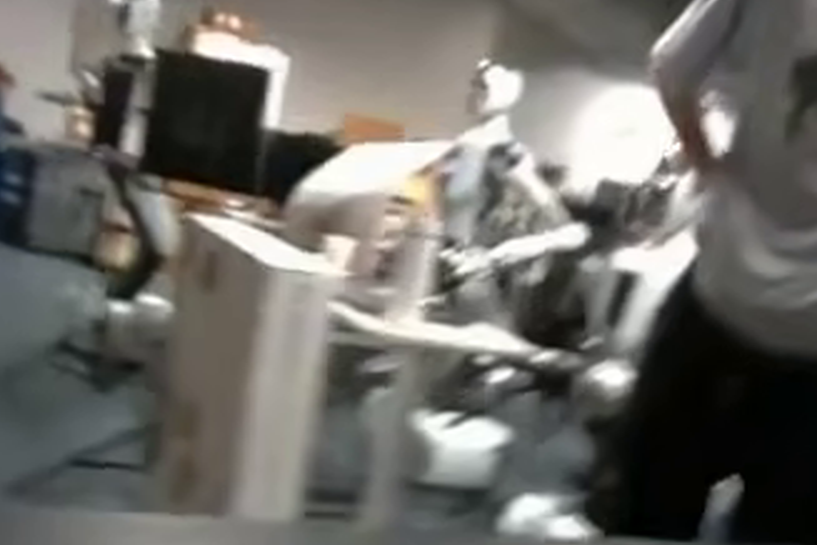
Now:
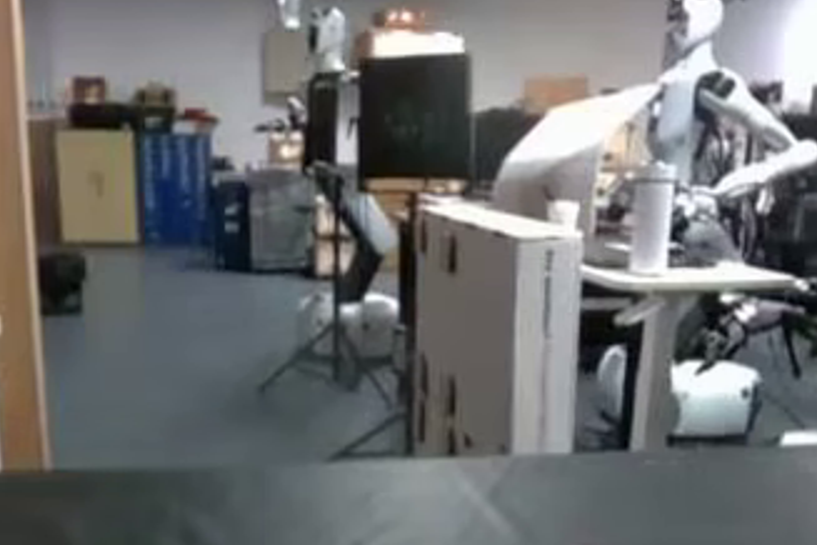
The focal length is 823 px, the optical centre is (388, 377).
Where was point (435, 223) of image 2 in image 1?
[199, 234]
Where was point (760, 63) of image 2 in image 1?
[555, 146]
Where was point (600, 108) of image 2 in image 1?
[397, 154]
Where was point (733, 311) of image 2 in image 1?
[488, 371]
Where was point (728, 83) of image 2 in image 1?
[516, 156]
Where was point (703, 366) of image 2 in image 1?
[458, 419]
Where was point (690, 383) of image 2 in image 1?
[442, 435]
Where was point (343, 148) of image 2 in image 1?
[130, 137]
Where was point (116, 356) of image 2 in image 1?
out of view
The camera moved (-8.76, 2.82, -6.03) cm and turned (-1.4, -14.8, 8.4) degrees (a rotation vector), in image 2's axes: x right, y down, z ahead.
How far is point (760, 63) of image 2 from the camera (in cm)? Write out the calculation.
Same point in image 1: (555, 146)
Lens distortion: small
With the camera's turn undone = (555, 146) rotated by (1.4, 14.8, -8.4) degrees = (753, 62)
Shift in x = 753 - 760 = -7 px, too small to triangulate
Depth by eye ≈ 660.1 cm
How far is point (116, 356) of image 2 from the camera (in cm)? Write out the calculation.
Same point in image 1: out of view, so can't triangulate
Depth by eye ≈ 408.9 cm
